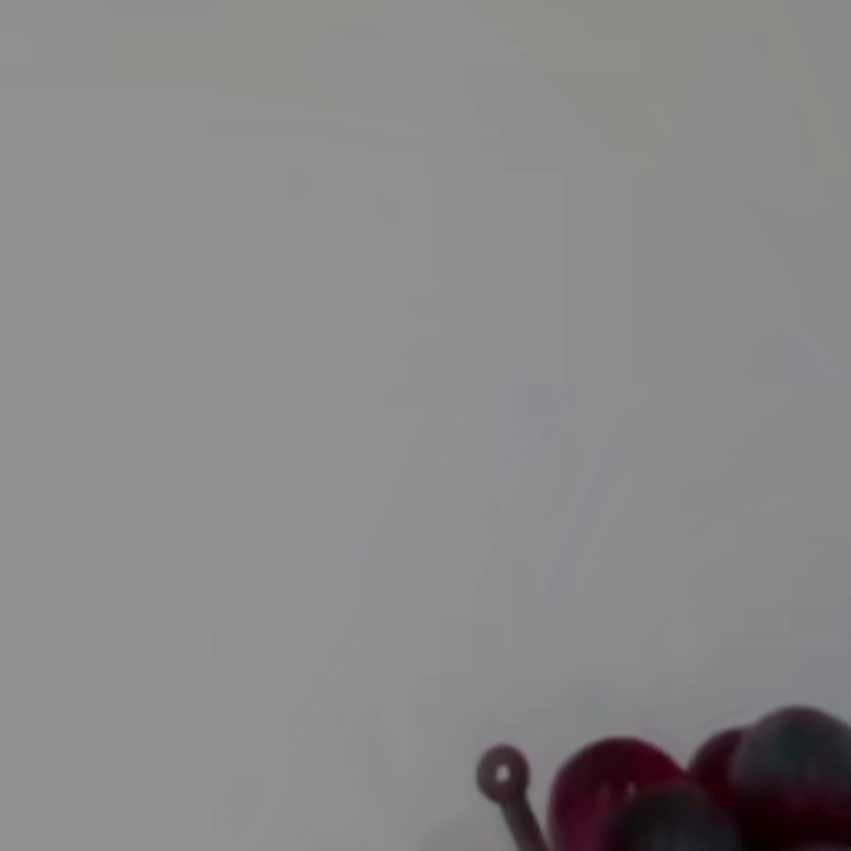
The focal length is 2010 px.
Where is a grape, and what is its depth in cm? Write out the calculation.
Position in the image: (809, 783)
Endpoints: (800, 706), (809, 838)
Size in pixels = √((809 − 800)² + (838 − 706)²) = 132 px
Actual size ≈ 1.5 cm
Distance = focal length × actual size ÷ size in pixels = 2010 × 1.5 ÷ 132 = 22.8 cm
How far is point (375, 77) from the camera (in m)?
0.388
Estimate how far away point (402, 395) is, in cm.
32.5
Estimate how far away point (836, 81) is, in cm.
40.3
